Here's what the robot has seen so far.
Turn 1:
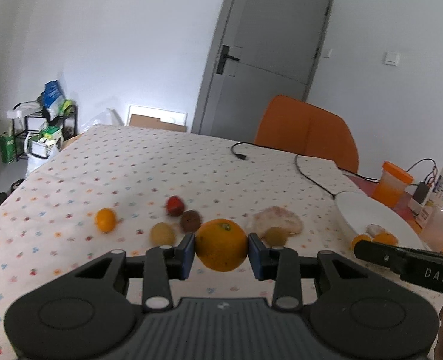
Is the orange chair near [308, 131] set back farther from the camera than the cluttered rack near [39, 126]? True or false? false
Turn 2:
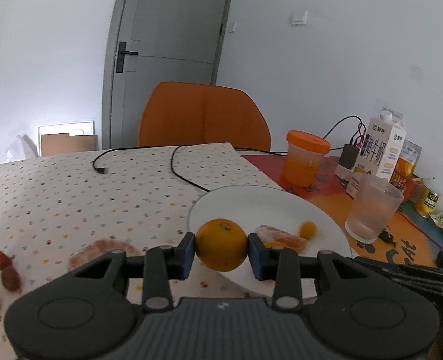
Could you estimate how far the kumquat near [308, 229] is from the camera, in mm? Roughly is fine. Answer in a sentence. The camera is separated from the kumquat near [308, 229] by 283 mm.
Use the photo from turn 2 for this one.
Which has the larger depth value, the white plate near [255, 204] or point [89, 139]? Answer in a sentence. Out of the white plate near [255, 204] and point [89, 139], the one further from the camera is point [89, 139].
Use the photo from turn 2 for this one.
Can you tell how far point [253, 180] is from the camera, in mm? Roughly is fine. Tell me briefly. The distance from the camera to point [253, 180] is 451 mm.
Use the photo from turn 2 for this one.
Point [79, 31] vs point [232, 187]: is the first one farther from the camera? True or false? true
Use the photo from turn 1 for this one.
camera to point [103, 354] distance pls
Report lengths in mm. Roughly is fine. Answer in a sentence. As far as I can tell, point [103, 354] is 34 mm from the camera.
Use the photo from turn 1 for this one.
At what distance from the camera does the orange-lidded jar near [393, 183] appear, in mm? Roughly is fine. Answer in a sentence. The range from the camera to the orange-lidded jar near [393, 183] is 448 mm.
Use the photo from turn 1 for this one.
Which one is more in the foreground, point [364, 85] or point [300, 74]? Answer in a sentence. From the camera's viewpoint, the closer of point [364, 85] and point [300, 74] is point [364, 85].
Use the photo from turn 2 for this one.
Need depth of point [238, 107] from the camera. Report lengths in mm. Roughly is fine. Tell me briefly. The distance between the lens and point [238, 107] is 790 mm.
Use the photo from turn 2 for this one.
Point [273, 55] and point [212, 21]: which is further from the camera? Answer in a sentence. Comparing how far point [273, 55] and point [212, 21] are from the camera, the farther is point [212, 21].
